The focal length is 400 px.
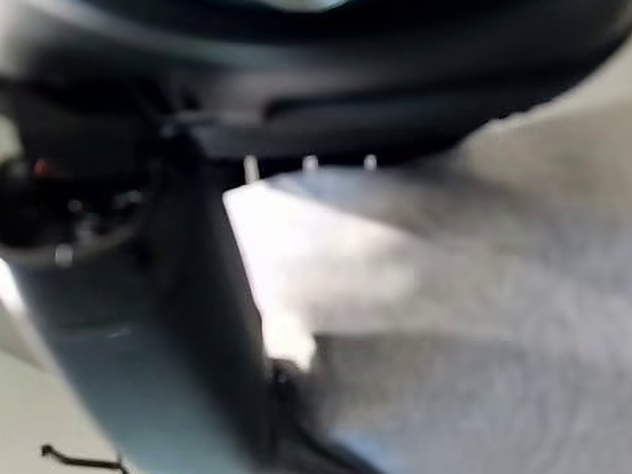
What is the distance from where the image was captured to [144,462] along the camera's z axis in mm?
82

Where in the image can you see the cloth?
[542,356]

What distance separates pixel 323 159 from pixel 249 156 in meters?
0.03

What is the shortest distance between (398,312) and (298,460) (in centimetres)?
4.2

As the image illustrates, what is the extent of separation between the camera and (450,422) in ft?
0.29

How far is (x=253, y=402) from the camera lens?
0.277ft

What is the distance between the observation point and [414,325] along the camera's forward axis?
0.298ft

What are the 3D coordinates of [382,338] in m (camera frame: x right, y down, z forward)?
(0.016, 0.024, 0.093)

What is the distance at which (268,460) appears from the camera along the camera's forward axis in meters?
0.09

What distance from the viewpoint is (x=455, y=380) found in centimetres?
8.8

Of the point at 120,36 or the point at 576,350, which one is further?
the point at 576,350

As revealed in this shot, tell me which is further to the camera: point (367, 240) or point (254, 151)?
point (367, 240)

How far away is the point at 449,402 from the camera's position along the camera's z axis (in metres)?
0.09

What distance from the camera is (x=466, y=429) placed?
88 mm

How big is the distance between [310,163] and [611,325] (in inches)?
2.81

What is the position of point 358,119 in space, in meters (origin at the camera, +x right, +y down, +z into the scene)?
(0.007, -0.018, 0.062)

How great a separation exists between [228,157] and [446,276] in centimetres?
5.3
